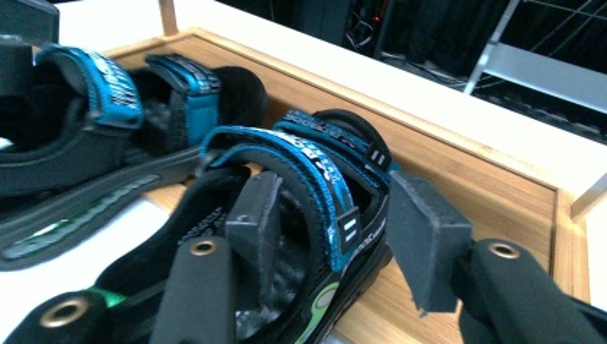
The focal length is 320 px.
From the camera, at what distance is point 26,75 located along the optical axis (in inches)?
5.52

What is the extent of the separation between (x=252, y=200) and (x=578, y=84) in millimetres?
1949

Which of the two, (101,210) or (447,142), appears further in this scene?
(447,142)

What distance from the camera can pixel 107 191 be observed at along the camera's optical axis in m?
0.185

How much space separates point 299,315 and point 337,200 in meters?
0.040

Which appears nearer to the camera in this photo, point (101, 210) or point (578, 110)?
point (101, 210)

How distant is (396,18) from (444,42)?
34.3 centimetres

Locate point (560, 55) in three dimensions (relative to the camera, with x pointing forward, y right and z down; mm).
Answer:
(1633, 1341, -609)

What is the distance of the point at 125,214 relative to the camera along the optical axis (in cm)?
20.0

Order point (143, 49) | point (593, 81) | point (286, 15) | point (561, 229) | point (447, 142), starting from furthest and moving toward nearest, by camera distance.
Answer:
point (286, 15) > point (593, 81) > point (143, 49) > point (447, 142) > point (561, 229)

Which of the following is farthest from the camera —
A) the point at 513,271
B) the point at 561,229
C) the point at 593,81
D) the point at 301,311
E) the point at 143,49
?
the point at 593,81

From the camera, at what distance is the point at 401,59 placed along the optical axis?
7.092ft

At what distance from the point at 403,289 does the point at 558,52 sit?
204.7 cm

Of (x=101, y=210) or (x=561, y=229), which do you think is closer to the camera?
(x=101, y=210)

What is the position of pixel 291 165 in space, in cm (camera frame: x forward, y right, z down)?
(9.9, -0.4, -0.2)

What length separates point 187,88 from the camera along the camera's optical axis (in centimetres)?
19.3

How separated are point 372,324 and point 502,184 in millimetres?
175

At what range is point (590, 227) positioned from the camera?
0.237 meters

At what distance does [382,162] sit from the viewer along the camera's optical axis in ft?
0.525

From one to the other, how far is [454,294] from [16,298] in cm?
20.1

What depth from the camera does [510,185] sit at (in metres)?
0.256

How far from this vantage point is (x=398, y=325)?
6.38 inches

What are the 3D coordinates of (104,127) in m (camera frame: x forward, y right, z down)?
(0.169, -0.108, -0.024)
